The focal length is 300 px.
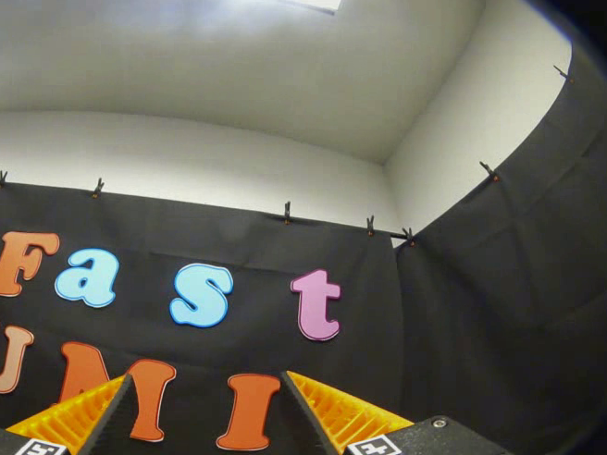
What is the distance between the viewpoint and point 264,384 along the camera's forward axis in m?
0.727

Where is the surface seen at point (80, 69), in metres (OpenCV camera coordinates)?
(-1.640, -1.570, 1.600)

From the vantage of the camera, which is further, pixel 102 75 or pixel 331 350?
pixel 102 75

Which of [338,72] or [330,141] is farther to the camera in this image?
[330,141]

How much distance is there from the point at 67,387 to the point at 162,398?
0.278 m

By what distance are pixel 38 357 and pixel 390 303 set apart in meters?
1.156

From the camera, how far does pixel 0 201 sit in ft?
2.245

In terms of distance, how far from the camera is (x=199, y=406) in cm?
63.4

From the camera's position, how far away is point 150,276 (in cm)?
79.7

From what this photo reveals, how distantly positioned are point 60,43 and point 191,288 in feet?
7.934

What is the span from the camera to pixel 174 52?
175.3 cm

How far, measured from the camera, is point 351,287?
3.399 feet

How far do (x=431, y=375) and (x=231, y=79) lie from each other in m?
2.465

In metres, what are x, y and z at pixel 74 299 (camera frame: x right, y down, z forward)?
(-0.648, 0.236, 0.643)

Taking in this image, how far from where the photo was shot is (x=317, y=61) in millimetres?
1981

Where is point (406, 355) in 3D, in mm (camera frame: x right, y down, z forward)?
(404, 487, 931)

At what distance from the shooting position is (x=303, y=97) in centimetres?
231.5

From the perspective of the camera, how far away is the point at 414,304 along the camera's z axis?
102.8 centimetres

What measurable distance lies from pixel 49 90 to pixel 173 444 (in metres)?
2.991

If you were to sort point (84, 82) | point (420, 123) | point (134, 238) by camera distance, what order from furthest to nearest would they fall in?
point (420, 123), point (84, 82), point (134, 238)

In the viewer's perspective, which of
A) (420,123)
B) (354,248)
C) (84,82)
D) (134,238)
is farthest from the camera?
(420,123)

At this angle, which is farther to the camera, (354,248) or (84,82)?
(84,82)

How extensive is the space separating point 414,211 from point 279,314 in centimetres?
196.7
